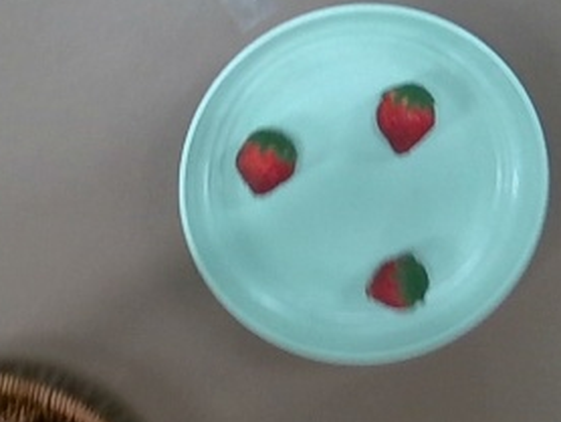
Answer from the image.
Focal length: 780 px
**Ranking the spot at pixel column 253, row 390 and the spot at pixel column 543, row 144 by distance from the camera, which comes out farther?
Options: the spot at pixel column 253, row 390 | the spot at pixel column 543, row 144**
the spot at pixel column 253, row 390

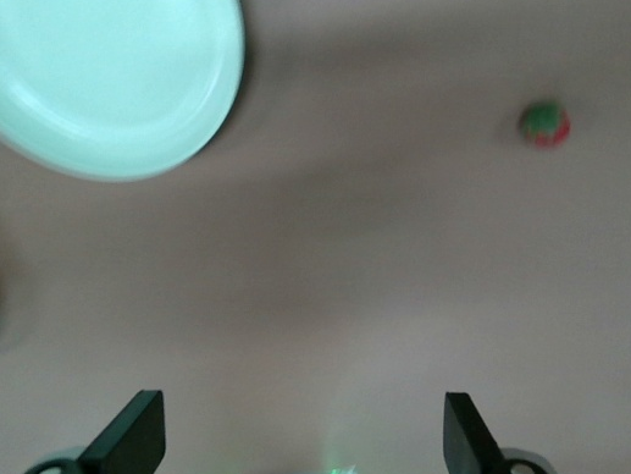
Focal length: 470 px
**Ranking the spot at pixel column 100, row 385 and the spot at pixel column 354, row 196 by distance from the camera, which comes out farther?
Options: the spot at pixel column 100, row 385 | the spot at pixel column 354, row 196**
the spot at pixel column 100, row 385

